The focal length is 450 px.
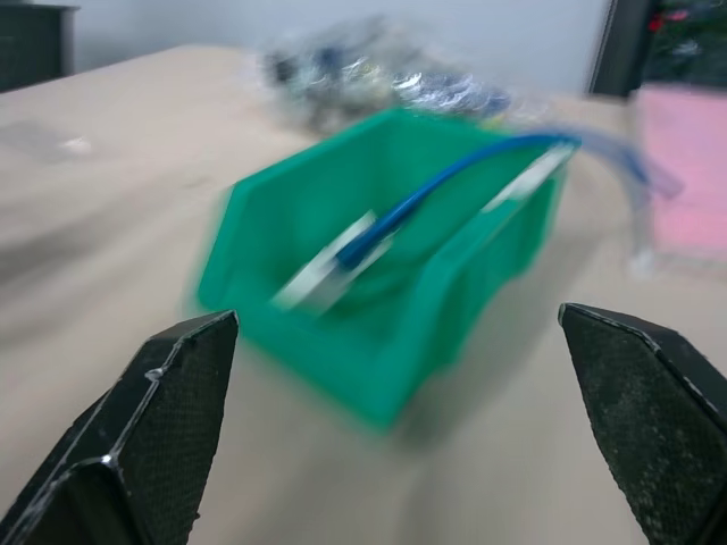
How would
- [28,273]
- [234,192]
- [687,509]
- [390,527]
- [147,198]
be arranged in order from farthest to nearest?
[147,198], [28,273], [234,192], [390,527], [687,509]

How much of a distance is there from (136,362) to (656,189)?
1.167 ft

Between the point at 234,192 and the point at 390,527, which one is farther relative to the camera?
the point at 234,192

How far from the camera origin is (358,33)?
44.6 centimetres

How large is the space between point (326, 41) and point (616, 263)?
0.333 metres

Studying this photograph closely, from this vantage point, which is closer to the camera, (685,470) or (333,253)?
(685,470)

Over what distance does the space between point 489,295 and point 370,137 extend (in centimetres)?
11.5

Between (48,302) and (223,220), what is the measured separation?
13.8 cm

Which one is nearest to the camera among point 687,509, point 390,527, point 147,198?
point 687,509

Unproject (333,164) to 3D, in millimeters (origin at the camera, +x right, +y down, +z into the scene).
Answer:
(-13, -59, 244)

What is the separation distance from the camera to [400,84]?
0.380 metres

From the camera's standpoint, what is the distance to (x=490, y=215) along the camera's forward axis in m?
0.186

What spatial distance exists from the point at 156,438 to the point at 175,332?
0.82 inches

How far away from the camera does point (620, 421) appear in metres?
0.078

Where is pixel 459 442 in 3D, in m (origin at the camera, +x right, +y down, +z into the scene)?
(0.040, 0.066, 0.173)

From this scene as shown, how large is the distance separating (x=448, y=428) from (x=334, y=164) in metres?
0.147

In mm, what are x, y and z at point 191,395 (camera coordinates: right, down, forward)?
(-28, 21, 75)

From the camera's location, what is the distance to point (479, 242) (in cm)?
17.3

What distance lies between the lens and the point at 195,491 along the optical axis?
74mm

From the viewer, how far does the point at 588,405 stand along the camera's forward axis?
0.292 feet

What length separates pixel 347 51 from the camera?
1.377 ft

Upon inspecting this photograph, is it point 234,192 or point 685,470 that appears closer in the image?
point 685,470

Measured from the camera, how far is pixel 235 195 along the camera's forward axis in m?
0.207
